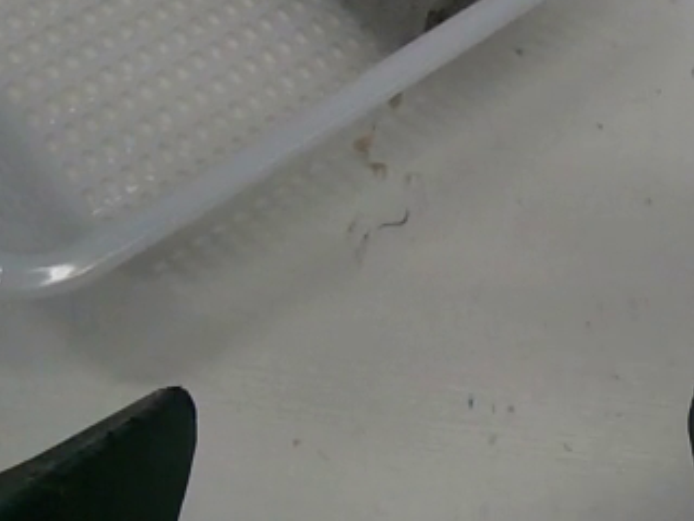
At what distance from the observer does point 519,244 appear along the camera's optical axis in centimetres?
39.7

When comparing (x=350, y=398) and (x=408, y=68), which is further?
(x=350, y=398)

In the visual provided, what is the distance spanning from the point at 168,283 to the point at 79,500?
282mm

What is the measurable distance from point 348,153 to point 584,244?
122 mm

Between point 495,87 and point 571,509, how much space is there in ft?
0.68

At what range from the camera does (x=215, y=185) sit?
0.29 m

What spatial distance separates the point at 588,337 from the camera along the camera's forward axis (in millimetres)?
384

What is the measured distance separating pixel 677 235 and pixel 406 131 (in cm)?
14.3

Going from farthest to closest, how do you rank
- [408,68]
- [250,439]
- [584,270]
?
[584,270] > [250,439] > [408,68]

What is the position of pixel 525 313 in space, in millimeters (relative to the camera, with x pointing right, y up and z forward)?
(83, -25, 387)

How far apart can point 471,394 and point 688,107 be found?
0.627 ft

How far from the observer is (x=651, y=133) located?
1.362ft

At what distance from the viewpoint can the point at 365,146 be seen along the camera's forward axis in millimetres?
410

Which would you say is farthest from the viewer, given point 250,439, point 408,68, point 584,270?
point 584,270

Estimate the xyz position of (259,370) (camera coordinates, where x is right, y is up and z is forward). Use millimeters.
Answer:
(-37, -47, 378)

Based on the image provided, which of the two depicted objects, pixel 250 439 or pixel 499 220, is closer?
pixel 250 439

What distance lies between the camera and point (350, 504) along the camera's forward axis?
36.2cm

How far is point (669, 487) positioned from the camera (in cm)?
36.4

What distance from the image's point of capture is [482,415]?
0.37 metres

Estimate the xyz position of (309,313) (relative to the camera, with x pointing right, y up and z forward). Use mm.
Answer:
(-16, -24, 386)

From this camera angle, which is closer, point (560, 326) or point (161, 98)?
point (560, 326)

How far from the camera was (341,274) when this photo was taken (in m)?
0.39

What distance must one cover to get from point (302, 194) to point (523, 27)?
147 millimetres
